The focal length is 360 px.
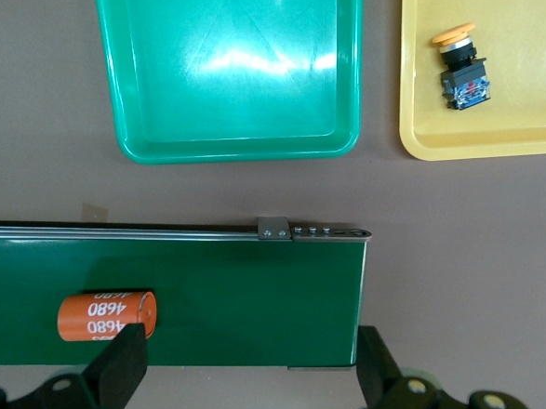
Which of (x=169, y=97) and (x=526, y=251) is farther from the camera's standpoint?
(x=526, y=251)

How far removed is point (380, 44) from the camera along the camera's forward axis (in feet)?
1.221

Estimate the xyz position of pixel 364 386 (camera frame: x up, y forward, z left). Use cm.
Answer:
(-6.9, 13.6, -3.5)

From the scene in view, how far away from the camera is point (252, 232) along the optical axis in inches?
14.65

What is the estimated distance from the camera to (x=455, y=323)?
18.31 inches

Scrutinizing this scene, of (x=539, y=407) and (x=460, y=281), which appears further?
(x=539, y=407)

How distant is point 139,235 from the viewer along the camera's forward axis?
0.361 meters

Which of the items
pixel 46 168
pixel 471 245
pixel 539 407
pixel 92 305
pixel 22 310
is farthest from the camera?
pixel 539 407

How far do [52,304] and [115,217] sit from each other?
110 millimetres

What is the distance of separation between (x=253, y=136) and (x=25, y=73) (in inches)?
9.70

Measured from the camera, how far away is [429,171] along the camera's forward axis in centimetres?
41.0

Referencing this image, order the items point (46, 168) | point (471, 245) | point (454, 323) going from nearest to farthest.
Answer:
point (46, 168) < point (471, 245) < point (454, 323)

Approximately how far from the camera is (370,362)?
12.5cm

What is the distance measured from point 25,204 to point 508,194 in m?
0.564

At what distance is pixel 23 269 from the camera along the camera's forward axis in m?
0.362

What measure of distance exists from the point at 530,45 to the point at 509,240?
0.729ft

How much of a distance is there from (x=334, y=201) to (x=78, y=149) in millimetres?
293

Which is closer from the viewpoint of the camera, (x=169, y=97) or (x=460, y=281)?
(x=169, y=97)

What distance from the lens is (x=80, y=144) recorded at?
1.307 ft

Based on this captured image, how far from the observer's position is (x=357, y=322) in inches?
15.42

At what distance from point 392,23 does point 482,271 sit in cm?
31.6

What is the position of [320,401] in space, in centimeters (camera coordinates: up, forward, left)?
(-27.4, 49.7, -6.6)

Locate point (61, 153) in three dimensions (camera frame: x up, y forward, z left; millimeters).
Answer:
(56, 401, 235)
